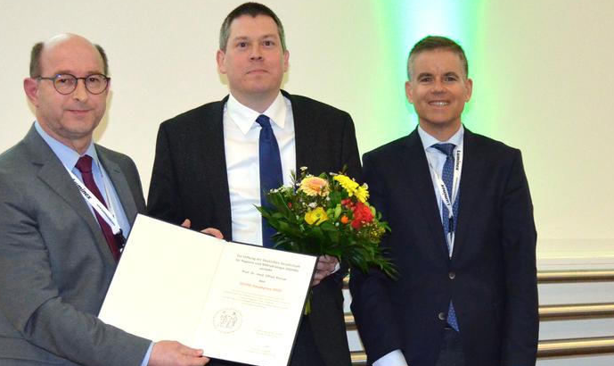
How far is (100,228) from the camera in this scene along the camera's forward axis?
2.33 meters

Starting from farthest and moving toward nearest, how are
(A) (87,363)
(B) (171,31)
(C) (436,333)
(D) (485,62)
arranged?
1. (D) (485,62)
2. (B) (171,31)
3. (C) (436,333)
4. (A) (87,363)

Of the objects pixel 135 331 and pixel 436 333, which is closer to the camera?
pixel 135 331

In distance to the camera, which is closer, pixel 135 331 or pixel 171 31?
pixel 135 331

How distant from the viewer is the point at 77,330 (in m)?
2.15

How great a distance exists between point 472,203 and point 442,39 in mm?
713

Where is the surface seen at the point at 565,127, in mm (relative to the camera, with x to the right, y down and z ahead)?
(1614, -348, 4875)

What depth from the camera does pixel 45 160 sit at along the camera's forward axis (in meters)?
2.34

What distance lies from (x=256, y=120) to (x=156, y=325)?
0.92 metres

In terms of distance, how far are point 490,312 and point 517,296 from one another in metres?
0.12

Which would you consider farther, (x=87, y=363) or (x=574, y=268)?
(x=574, y=268)

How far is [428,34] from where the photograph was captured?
4.60 m

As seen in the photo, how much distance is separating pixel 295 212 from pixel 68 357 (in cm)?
80

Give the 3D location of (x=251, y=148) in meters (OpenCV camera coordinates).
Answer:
(-0.20, -0.13, 2.85)

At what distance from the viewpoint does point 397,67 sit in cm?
452

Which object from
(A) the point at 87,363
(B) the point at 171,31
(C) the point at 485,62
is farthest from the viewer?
(C) the point at 485,62

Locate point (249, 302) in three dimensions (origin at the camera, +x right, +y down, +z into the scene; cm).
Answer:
(-18, 36, 234)

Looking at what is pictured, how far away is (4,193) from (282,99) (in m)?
1.13

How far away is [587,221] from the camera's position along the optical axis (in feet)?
16.0

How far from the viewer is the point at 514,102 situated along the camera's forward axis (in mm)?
4783

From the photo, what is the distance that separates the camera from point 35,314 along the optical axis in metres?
2.17

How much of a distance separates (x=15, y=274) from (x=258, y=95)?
3.63ft

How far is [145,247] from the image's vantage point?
230cm
